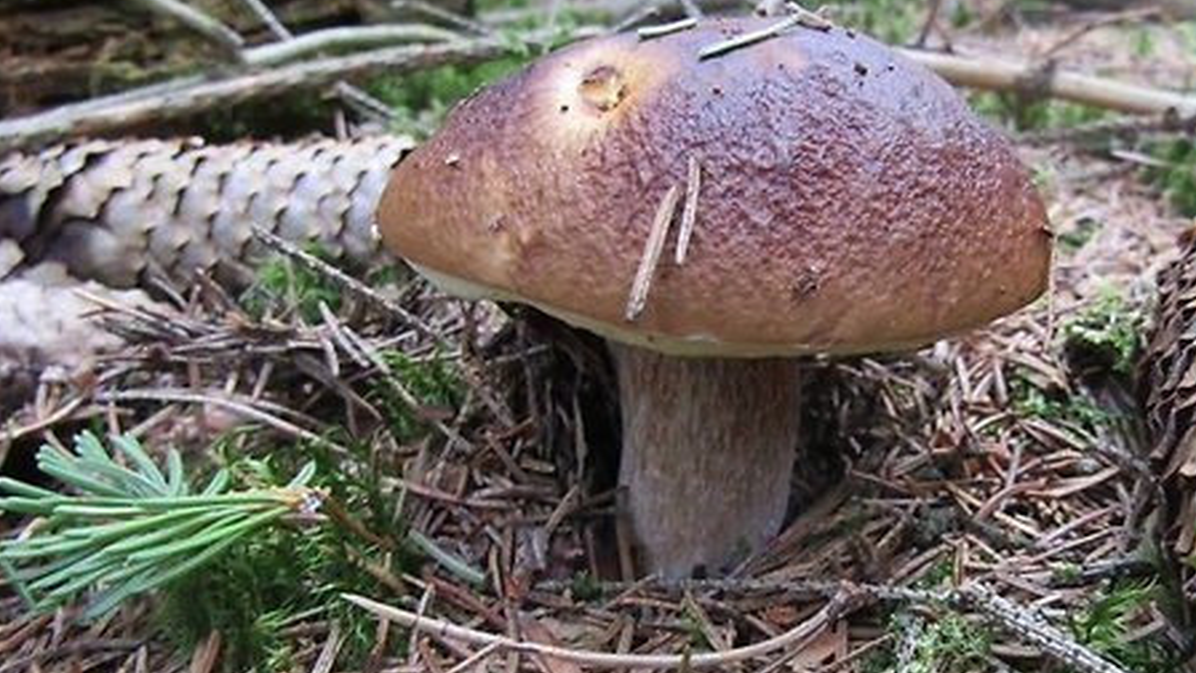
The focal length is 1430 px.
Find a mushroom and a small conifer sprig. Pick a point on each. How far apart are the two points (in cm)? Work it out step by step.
Mushroom: at (722, 239), depth: about 21.9 cm
Small conifer sprig: at (132, 519), depth: about 23.2 cm
Gap in the image plane: about 10.6 cm
Depth gap = 23.2 - 21.9 = 1.3 cm
Distance = sqrt(gap in the image plane^2 + depth gap^2) = sqrt(10.6^2 + 1.3^2) = 10.7 cm
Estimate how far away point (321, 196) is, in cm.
33.5
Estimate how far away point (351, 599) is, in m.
0.244
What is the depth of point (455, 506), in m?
0.275
